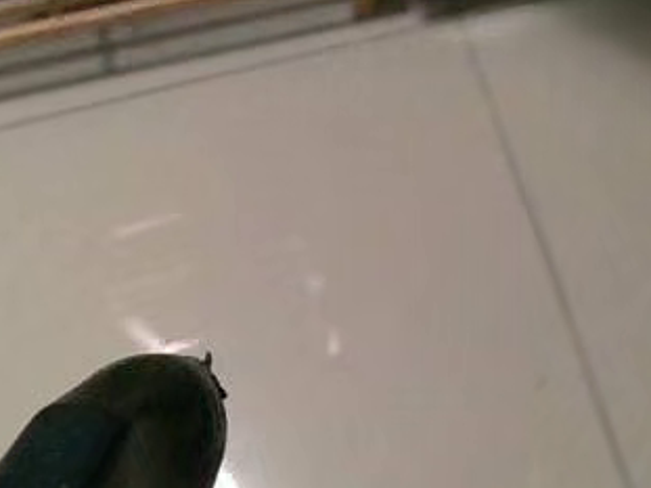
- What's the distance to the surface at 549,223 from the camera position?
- 79.1 cm
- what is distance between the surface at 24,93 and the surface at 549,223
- 52.4 cm
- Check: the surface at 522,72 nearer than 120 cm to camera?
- yes
